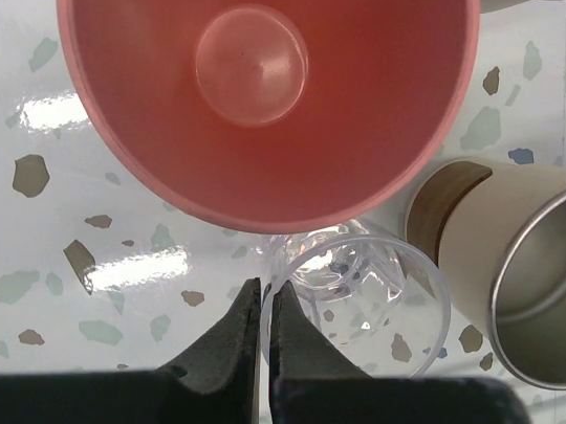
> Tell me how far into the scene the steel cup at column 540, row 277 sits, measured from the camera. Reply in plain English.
Along the camera's viewing axis, the steel cup at column 540, row 277 is 7.3 in out.
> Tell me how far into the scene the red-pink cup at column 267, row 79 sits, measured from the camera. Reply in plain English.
Along the camera's viewing axis, the red-pink cup at column 267, row 79 is 6.9 in out.
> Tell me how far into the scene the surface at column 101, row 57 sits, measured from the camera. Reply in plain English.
Along the camera's viewing axis, the surface at column 101, row 57 is 3.2 in out.
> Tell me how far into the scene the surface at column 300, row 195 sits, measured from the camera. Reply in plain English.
Along the camera's viewing axis, the surface at column 300, row 195 is 3.9 in out.
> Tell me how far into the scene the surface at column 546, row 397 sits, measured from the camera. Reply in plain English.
Along the camera's viewing axis, the surface at column 546, row 397 is 9.8 in out.
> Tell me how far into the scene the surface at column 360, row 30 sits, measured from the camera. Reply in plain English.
Along the camera's viewing axis, the surface at column 360, row 30 is 4.7 in out.
